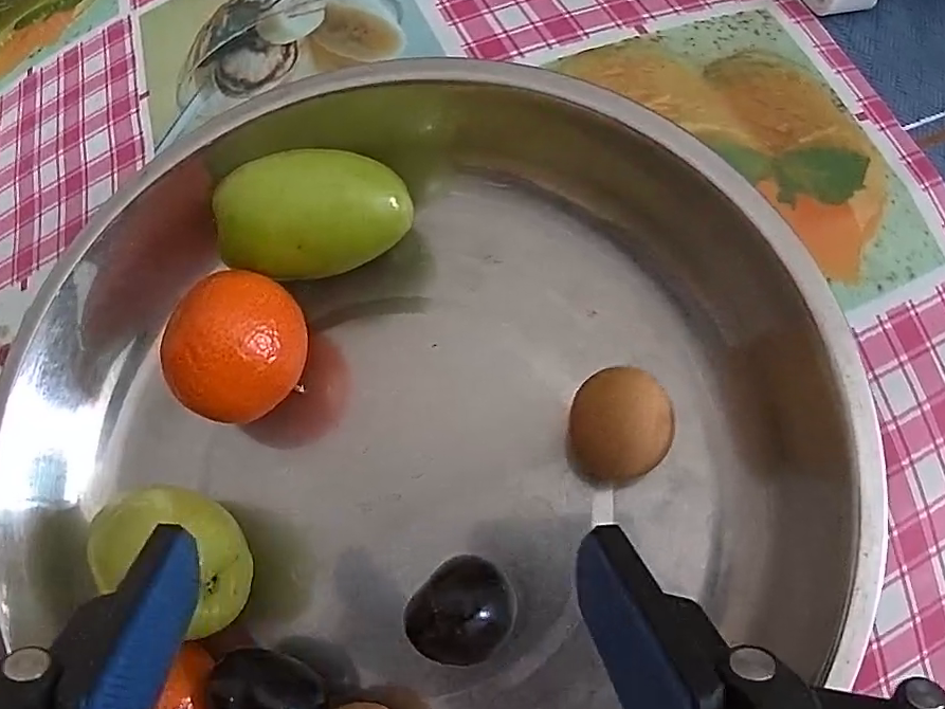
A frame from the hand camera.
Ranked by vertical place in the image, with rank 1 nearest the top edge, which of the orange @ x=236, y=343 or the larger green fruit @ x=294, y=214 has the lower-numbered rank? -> The larger green fruit
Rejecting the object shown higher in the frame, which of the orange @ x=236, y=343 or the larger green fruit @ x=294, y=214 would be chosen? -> The orange
